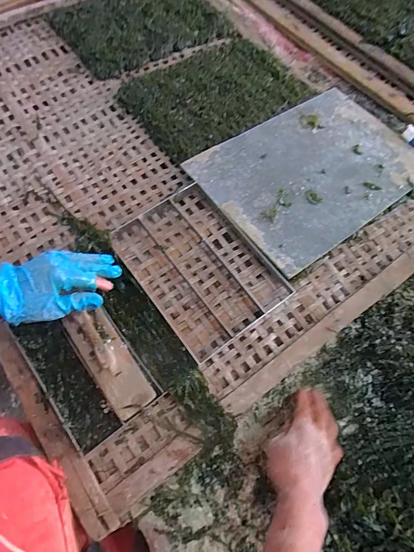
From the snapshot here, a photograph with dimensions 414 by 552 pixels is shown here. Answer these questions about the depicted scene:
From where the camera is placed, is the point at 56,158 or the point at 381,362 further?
the point at 56,158

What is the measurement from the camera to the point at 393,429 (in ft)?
1.59

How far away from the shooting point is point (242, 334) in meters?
0.50

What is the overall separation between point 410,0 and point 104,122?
2.730ft

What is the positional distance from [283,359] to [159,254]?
0.25 m

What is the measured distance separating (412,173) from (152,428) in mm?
634

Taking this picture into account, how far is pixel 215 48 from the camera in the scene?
78.1 cm

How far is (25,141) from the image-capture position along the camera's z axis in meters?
0.65

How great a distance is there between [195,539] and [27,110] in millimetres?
782

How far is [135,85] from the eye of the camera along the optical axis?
2.315 feet

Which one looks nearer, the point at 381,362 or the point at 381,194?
the point at 381,362

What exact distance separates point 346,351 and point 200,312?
25.0cm

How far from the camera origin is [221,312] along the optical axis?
1.696ft

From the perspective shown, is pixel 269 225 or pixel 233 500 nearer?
pixel 233 500

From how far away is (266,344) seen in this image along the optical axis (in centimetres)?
50.9

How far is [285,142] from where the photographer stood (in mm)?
645

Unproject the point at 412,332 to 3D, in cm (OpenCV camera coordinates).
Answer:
(31.2, 8.5, 52.0)

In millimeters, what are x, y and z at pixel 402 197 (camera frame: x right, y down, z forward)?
(360, -144, 629)

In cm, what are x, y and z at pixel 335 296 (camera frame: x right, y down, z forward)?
(20.6, 3.2, 54.9)

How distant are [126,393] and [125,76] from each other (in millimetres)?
643

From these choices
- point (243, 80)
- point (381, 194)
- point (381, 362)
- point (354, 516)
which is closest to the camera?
point (354, 516)

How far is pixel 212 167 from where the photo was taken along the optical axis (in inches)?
23.69

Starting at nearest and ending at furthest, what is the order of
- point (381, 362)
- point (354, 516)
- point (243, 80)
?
point (354, 516)
point (381, 362)
point (243, 80)
